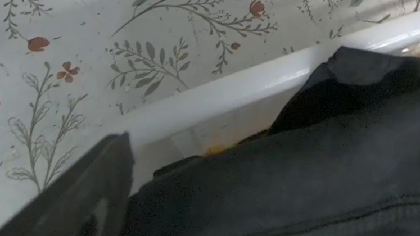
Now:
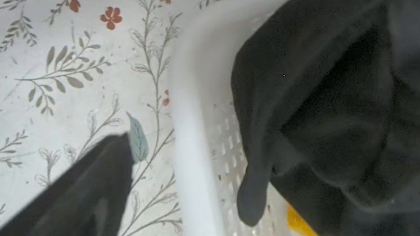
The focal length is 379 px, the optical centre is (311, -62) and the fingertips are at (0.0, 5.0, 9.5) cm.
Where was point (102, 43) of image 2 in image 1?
out of view
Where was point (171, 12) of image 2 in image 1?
[72, 94]
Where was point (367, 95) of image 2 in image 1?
out of view
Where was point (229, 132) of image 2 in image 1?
out of view
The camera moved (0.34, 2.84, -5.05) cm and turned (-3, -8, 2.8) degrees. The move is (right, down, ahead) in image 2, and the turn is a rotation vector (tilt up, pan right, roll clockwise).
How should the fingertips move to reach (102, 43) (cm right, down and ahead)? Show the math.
Same point in image 1: out of view, so can't triangulate
Depth by eye ≈ 30.2 cm
Right of the camera ≈ -16.6 cm
Down from the camera ≈ 7.8 cm
Offset = (right, down, depth) - fingertips = (-16.6, 7.8, 30.2) - (0.0, 5.0, 9.5) = (-16.6, 2.8, 20.7) cm
Between the fingers? no
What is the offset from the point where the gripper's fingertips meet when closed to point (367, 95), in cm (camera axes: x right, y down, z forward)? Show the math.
Same point in image 1: out of view, so can't triangulate
Depth by eye ≈ 14.0 cm
Right of the camera ≈ 2.1 cm
Down from the camera ≈ 5.4 cm
Offset = (right, down, depth) - fingertips = (2.1, 5.4, 14.0) - (0.0, 5.0, 9.5) = (2.1, 0.4, 4.5) cm
Between the fingers? no
